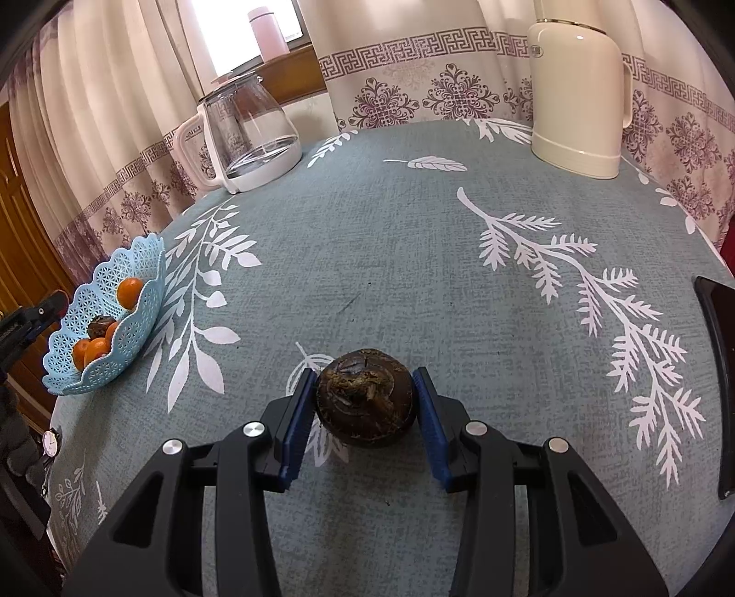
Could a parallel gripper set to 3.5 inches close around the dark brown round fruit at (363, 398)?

yep

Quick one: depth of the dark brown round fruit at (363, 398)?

~3.8 inches

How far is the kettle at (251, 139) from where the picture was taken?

~15.0 inches

